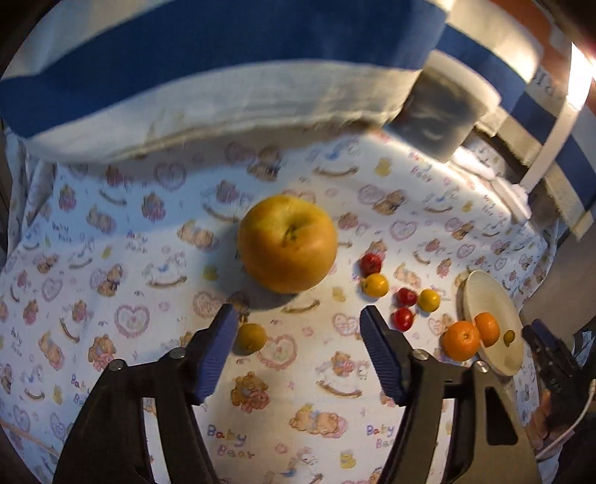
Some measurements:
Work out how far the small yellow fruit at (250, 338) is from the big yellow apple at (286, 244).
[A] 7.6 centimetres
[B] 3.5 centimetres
A
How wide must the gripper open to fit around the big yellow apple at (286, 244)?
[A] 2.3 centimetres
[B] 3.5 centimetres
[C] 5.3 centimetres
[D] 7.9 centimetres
D
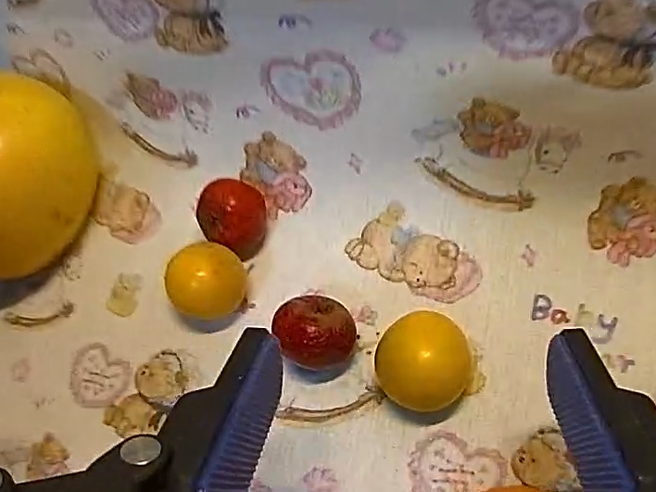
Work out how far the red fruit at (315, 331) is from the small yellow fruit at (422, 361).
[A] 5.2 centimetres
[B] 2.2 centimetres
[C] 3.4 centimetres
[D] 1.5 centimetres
C
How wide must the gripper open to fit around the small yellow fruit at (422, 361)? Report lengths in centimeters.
3.0 centimetres
